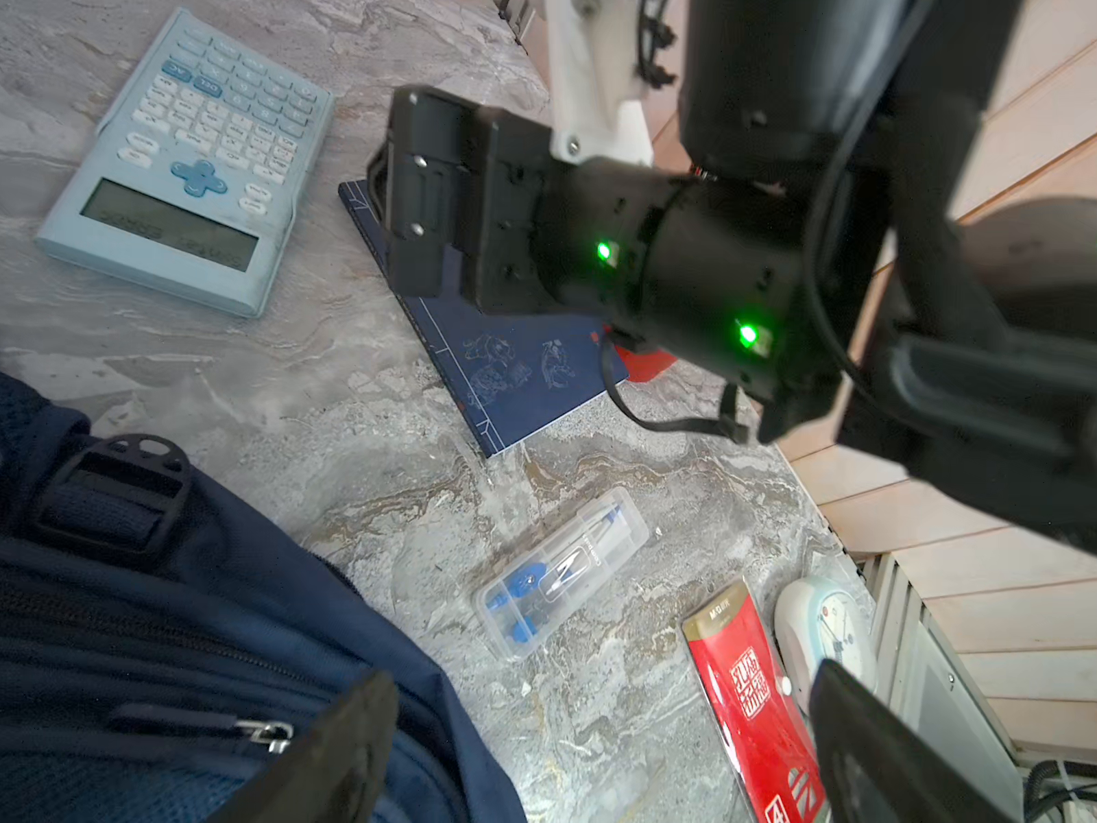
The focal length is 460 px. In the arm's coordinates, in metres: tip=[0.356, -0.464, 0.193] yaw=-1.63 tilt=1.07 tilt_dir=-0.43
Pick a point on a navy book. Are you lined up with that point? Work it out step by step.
Navy book: pixel (520, 367)
Where the gripper would land if lowered vertically: (419, 692)
Offset right in the image: about 0.042 m
Offset up in the image: about 0.183 m
Image right, in the arm's axes = (cos(yaw), sin(yaw)) = (cos(-1.63), sin(-1.63)) = (-0.059, -0.998)
Image up, in the arm's axes = (-sin(yaw), cos(yaw)) = (0.998, -0.059)
Move = offset right * image right + offset up * image up = 0.042 * (-0.059, -0.998) + 0.183 * (0.998, -0.059) = (0.180, -0.053) m
New position = tip + move = (0.356, -0.464) + (0.180, -0.053) = (0.536, -0.517) m
Length of the move = sqrt(0.180^2 + (-0.053)^2) = 0.188 m
Lined up (within 0.02 m)? 0.188 >= 0.02, so no
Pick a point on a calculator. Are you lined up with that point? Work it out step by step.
Calculator: pixel (177, 207)
Where the gripper would land if lowered vertically: (419, 692)
Offset right in the image: about -0.144 m
Offset up in the image: about 0.195 m
Image right, in the arm's axes = (cos(yaw), sin(yaw)) = (cos(-1.63), sin(-1.63)) = (-0.059, -0.998)
Image up, in the arm's axes = (-sin(yaw), cos(yaw)) = (0.998, -0.059)
Move = offset right * image right + offset up * image up = -0.144 * (-0.059, -0.998) + 0.195 * (0.998, -0.059) = (0.203, 0.132) m
New position = tip + move = (0.356, -0.464) + (0.203, 0.132) = (0.559, -0.332) m
Length of the move = sqrt(0.203^2 + 0.132^2) = 0.242 m
Lined up (within 0.02 m)? 0.242 >= 0.02, so no
